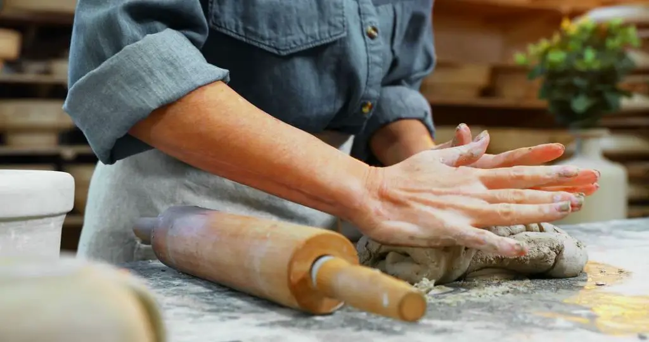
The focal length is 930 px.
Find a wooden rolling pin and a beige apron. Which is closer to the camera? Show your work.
Wooden rolling pin: at (276, 261), depth ≈ 83.8 cm
Beige apron: at (177, 188), depth ≈ 116.2 cm
Compare the depths: 83.8 < 116.2
Closer: wooden rolling pin
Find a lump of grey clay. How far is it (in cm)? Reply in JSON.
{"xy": [478, 262], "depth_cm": 96.6}
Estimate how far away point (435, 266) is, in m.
0.934
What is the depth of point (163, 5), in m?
1.009
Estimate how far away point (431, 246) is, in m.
0.939
